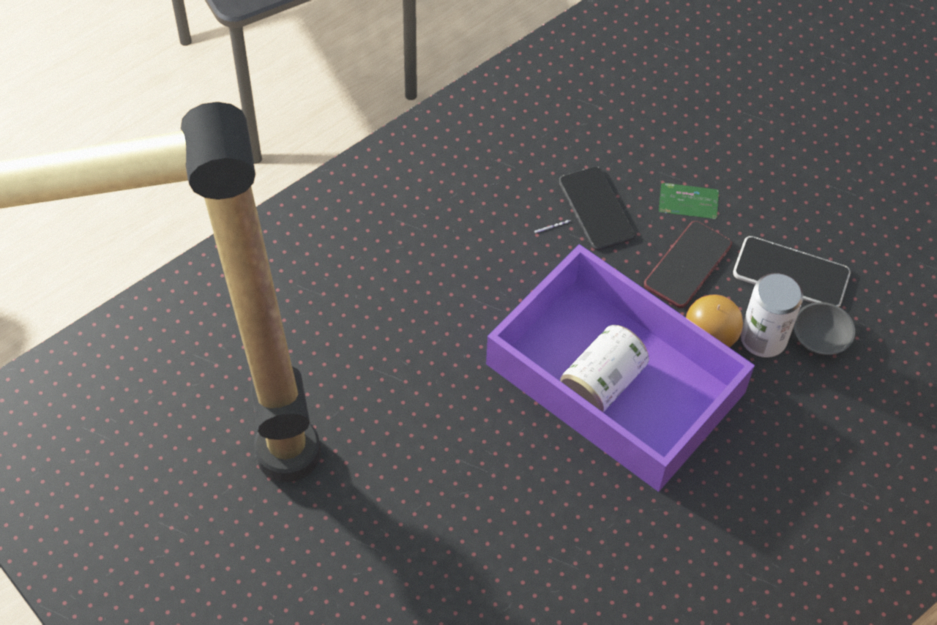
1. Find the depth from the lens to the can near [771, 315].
About 2.16 metres.
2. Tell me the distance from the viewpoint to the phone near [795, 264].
About 2.33 metres.
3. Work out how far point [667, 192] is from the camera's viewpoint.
About 2.40 metres.
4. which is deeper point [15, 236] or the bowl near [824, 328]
Point [15, 236].
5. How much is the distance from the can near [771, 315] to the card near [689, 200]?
About 0.30 metres.
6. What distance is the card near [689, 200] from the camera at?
About 2.39 metres.
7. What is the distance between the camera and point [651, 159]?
About 2.43 metres.
